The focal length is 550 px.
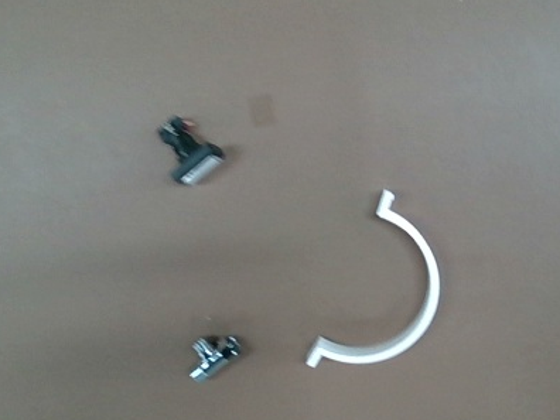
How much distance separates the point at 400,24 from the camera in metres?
0.528

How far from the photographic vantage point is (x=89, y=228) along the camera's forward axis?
0.590 m

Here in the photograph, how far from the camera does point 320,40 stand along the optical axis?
0.540m

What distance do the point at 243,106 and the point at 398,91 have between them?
152 millimetres

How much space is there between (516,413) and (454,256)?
0.586 feet

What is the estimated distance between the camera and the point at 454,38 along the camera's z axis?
52.2cm

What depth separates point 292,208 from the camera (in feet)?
1.829

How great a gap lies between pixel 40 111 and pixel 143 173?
127mm

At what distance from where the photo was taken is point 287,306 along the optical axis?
56.7 centimetres

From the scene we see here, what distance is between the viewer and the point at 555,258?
1.720 ft

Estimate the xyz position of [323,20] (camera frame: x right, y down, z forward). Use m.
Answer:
(0.042, -0.183, 0.538)

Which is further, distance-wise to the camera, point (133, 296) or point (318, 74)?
point (133, 296)

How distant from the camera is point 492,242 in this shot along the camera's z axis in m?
0.531

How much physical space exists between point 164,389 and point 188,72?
1.105 feet

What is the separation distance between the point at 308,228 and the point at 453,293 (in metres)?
0.160

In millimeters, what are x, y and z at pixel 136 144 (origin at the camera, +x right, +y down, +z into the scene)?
(-147, -66, 575)

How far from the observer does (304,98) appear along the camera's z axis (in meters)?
0.546

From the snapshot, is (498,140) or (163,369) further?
(163,369)

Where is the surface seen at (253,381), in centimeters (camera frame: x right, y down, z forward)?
(-2.8, 18.4, 58.0)

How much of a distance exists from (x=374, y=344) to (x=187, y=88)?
12.70 inches
